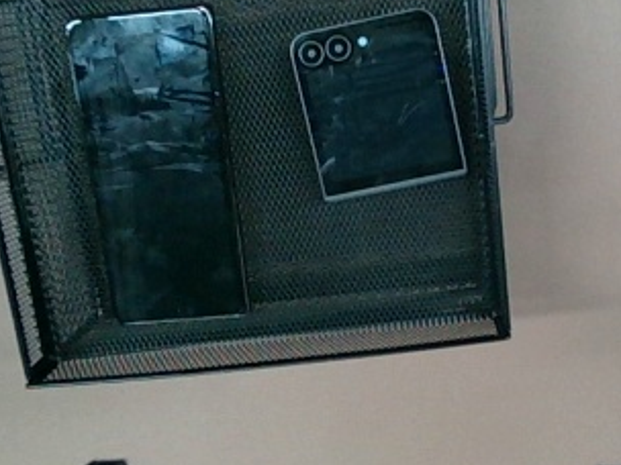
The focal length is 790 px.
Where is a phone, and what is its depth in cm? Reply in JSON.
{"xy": [146, 74], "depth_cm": 38.4}
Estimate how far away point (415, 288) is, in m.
0.487
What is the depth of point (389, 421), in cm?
56.6
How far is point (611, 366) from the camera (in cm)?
56.1
